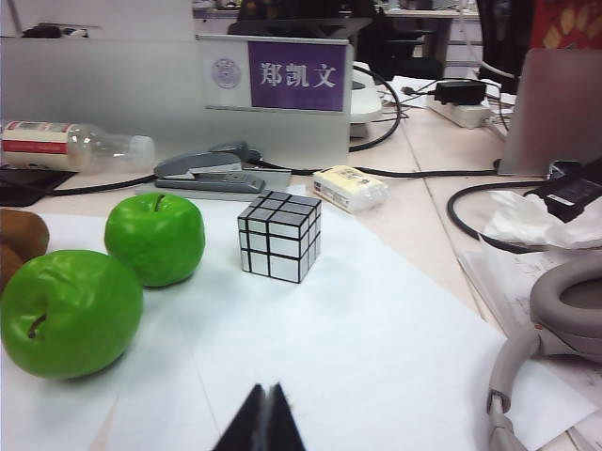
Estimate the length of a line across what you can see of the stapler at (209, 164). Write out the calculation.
Real size: about 5.0 cm
Edge pixels: (209, 190), (210, 149)
Size in pixels = sqrt((210 - 209)^2 + (190 - 149)^2) = 41 px
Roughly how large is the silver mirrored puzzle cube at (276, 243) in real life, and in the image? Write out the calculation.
Real size: about 7.7 cm
Edge pixels: (271, 277), (286, 193)
Size in pixels = sqrt((286 - 271)^2 + (277 - 193)^2) = 85 px
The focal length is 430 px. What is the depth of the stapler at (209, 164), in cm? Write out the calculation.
Distance = focal length * real size / size in pixels = 430 * 5.0 / 41 = 52.4 cm
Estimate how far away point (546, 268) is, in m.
0.381
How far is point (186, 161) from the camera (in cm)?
51.8
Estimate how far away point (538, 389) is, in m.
0.272
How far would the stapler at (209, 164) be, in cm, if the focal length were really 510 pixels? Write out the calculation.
Distance = focal length * real size / size in pixels = 510 * 5.0 / 41 = 62.2 cm
